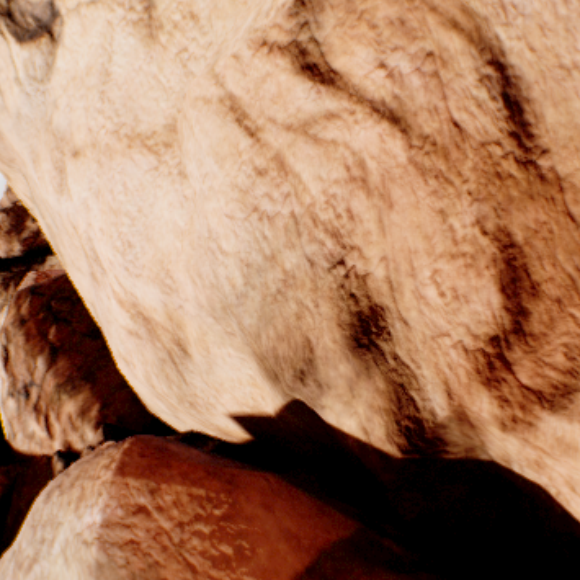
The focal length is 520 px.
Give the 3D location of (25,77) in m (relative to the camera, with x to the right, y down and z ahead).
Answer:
(-3.47, -2.79, 7.34)

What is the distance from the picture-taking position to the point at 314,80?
11.9 ft

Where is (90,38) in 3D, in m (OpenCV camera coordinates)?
(-2.20, -2.80, 6.17)

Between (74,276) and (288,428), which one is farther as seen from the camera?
(74,276)

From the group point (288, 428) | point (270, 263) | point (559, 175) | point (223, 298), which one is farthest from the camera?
point (288, 428)

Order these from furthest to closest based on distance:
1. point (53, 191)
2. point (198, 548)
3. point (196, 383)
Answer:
point (53, 191)
point (196, 383)
point (198, 548)

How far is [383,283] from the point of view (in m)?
3.49

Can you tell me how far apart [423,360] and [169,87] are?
12.7 ft

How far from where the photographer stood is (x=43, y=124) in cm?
709

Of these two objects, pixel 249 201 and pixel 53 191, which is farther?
pixel 53 191

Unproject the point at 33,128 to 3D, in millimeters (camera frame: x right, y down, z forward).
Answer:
(-3371, -2130, 7329)

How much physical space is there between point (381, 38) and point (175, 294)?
2.94 meters

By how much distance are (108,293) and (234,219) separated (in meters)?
2.46

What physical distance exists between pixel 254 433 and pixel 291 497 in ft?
6.08

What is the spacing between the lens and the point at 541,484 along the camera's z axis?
3.41 m

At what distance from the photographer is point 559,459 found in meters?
3.13

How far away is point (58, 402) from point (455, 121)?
7.43 metres

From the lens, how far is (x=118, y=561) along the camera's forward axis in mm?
3615

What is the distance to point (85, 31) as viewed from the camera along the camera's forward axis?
6.22 metres

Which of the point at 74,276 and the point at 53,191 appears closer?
the point at 53,191

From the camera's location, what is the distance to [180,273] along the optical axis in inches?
196

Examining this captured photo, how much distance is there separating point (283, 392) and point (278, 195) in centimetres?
162

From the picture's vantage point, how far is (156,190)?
5.47 m
